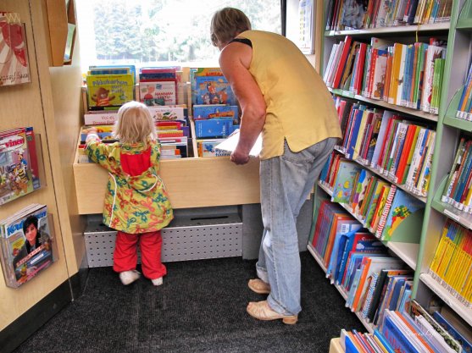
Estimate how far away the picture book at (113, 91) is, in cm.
273.0
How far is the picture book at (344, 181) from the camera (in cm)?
231.8
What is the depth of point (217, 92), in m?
2.82
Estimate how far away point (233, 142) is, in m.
2.21
